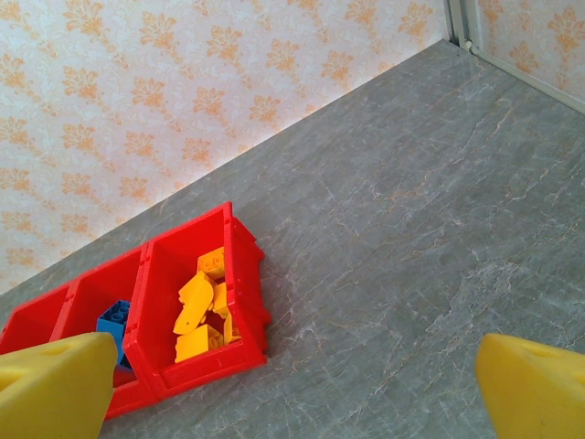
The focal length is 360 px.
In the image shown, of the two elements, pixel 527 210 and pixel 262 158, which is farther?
pixel 262 158

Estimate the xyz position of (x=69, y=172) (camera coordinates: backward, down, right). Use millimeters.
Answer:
(-619, -77, -395)

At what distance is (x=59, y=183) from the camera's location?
62.7cm

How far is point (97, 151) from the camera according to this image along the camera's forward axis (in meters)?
0.61

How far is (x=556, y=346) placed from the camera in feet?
0.85

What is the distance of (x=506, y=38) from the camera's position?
51.8cm

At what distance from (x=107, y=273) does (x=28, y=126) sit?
0.29 meters

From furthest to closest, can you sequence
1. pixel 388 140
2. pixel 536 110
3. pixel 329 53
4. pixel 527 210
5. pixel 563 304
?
pixel 329 53
pixel 388 140
pixel 536 110
pixel 527 210
pixel 563 304

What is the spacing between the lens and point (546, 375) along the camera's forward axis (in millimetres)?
69

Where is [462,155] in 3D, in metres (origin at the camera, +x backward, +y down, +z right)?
(-0.409, -0.070, 0.191)

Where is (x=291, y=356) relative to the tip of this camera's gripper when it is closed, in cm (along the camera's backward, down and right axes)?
(-25.7, 10.2, -0.5)

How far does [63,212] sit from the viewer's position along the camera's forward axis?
66.4cm

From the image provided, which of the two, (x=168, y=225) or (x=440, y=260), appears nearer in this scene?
(x=440, y=260)

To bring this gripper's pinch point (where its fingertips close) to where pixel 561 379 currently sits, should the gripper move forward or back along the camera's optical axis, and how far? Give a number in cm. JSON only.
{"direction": "back", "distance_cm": 2.6}

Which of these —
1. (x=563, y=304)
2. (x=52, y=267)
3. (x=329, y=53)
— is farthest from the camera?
(x=52, y=267)

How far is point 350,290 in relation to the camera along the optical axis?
366 mm

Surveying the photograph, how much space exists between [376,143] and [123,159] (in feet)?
1.42

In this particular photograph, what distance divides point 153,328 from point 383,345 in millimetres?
233

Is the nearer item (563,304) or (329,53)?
(563,304)

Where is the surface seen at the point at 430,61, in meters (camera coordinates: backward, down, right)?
(-0.551, -0.241, 0.209)

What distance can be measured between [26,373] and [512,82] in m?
0.53

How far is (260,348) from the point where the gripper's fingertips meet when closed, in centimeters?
25.3

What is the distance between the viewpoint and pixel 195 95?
581 mm

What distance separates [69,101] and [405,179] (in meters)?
0.51

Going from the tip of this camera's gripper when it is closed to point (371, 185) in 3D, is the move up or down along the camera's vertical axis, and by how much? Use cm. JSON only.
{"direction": "up", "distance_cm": 7.4}

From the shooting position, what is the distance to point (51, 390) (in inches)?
2.75

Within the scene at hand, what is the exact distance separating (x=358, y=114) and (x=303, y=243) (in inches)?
9.37
